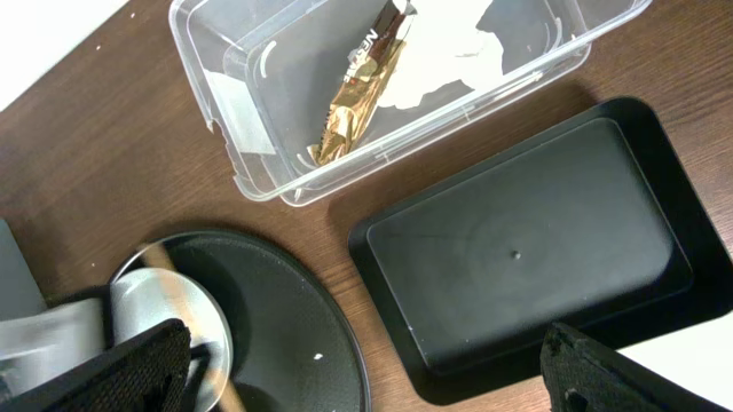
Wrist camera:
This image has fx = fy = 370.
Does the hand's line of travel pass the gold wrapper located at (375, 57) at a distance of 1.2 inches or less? no
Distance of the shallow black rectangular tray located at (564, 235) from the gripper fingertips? 301 millimetres
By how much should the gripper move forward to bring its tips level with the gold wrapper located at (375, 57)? 252 millimetres
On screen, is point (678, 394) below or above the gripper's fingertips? below
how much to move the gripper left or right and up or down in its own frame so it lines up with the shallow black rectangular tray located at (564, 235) right by 180 millimetres / down by 93 millimetres
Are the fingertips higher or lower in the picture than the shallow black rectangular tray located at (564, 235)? lower
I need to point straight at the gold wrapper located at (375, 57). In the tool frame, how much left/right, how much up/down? right by 8 millimetres / up by 55 millimetres
